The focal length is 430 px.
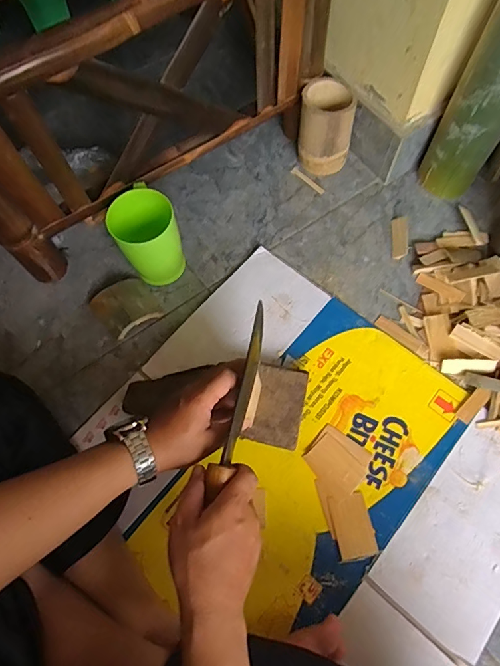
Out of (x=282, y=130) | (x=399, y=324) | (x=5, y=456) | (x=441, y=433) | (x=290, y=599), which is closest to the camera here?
(x=5, y=456)

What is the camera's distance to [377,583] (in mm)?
516

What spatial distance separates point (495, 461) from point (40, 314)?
68.8 cm

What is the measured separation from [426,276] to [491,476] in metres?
0.302

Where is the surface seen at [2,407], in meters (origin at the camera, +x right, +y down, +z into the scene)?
(-0.280, 0.084, 0.487)

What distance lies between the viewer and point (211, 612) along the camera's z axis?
0.353 meters

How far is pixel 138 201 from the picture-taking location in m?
0.583

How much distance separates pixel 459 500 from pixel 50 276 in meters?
0.665

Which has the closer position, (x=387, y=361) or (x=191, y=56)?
(x=191, y=56)

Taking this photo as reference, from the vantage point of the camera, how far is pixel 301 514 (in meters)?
0.549

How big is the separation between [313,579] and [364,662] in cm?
9.6

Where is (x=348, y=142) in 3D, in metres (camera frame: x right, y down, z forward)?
(0.163, -0.317, 0.715)

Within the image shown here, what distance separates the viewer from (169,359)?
0.628 m

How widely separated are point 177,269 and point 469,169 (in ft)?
1.618

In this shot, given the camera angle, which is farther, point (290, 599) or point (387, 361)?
point (387, 361)

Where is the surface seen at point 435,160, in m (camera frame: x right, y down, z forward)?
(0.301, -0.279, 0.695)

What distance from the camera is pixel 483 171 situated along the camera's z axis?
73.4cm

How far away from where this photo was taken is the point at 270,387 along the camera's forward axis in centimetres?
58.1

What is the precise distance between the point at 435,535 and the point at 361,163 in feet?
1.994

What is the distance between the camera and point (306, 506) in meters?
0.551

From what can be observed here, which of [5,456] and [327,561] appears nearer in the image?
[5,456]

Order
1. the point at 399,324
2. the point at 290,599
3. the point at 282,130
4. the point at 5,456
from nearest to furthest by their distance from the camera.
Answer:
the point at 5,456
the point at 290,599
the point at 399,324
the point at 282,130

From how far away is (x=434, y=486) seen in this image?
1.826ft
